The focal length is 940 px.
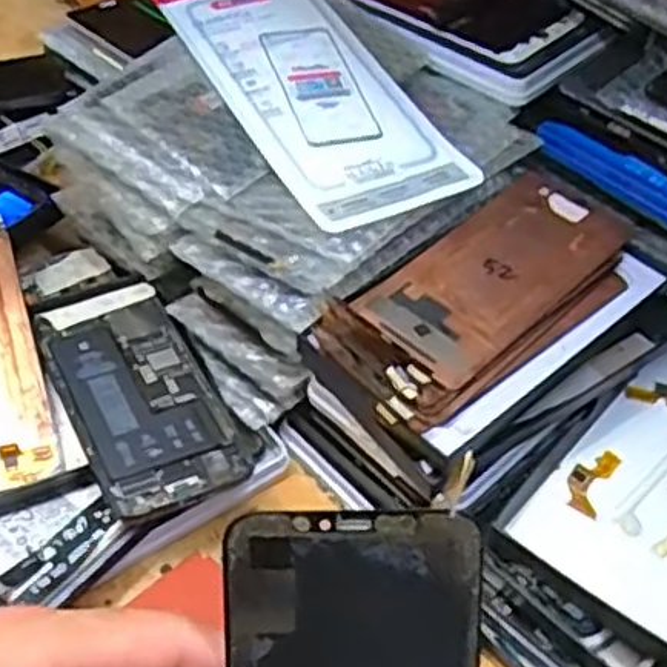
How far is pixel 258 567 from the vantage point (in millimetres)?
243

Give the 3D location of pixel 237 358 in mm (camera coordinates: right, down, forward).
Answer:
(-50, 13, 488)

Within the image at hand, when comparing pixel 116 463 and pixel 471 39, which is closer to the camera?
pixel 116 463

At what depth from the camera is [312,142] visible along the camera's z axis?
473mm

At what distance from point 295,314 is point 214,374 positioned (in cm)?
8.3

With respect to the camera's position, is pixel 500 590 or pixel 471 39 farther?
pixel 471 39

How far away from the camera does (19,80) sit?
0.714 m

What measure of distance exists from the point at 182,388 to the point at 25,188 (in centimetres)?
20.1

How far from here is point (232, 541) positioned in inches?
9.51

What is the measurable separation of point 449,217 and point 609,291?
8.9 cm

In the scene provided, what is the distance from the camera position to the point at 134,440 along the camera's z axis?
1.474 ft

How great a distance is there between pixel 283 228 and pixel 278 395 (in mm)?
88

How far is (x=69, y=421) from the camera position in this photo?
463 mm

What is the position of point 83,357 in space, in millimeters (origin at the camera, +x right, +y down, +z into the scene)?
(-130, 12, 485)

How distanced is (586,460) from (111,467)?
8.98 inches

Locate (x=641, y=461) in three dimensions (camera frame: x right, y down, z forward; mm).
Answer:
(149, 62, 461)

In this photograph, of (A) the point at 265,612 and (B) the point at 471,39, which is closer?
(A) the point at 265,612

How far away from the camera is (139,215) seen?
0.478m

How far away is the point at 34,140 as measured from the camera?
640 mm

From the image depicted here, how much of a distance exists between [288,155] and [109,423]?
0.159m

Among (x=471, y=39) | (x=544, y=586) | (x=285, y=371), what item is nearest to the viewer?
(x=544, y=586)

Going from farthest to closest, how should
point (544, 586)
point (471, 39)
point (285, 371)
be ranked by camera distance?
point (471, 39)
point (285, 371)
point (544, 586)

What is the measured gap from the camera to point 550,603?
41.5 cm
